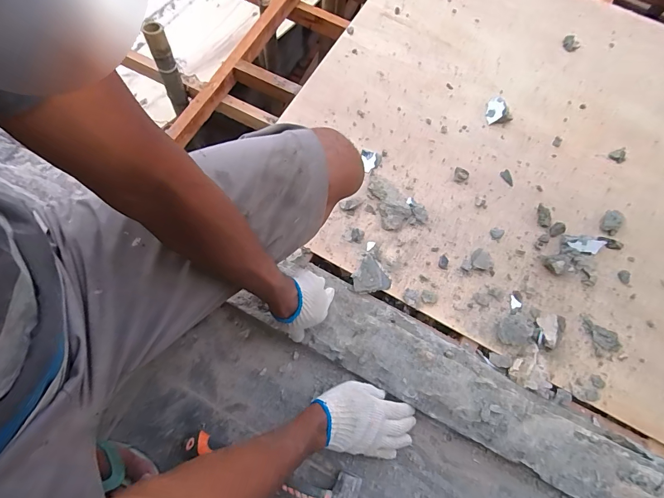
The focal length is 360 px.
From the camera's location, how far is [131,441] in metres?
0.590

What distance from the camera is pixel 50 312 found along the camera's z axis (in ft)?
1.133

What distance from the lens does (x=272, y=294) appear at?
464mm

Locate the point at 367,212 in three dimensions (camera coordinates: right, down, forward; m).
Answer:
(0.087, -0.089, 0.880)

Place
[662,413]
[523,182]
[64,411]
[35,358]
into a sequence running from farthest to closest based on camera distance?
[523,182]
[662,413]
[64,411]
[35,358]

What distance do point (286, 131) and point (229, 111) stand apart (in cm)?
68.7

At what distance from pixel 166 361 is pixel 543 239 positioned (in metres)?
0.847

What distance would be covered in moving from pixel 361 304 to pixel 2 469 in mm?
500

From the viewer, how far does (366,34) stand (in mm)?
1058

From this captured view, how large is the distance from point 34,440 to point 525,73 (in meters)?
1.246

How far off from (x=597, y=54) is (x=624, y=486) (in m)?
1.075

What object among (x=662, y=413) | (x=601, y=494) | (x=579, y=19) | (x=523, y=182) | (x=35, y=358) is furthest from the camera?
(x=579, y=19)

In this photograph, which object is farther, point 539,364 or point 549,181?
point 549,181

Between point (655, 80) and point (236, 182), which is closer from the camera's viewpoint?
point (236, 182)

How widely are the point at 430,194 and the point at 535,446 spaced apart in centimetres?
55.8

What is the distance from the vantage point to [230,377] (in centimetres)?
63.8

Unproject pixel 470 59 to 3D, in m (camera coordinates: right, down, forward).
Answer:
(0.395, -0.539, 1.028)

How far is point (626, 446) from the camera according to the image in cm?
59.1

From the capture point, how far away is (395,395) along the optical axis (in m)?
0.600

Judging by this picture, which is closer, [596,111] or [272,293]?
[272,293]

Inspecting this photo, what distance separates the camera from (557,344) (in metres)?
0.759

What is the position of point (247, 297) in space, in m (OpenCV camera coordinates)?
(-0.155, 0.089, 0.668)

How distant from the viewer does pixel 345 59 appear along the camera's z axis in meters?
1.031
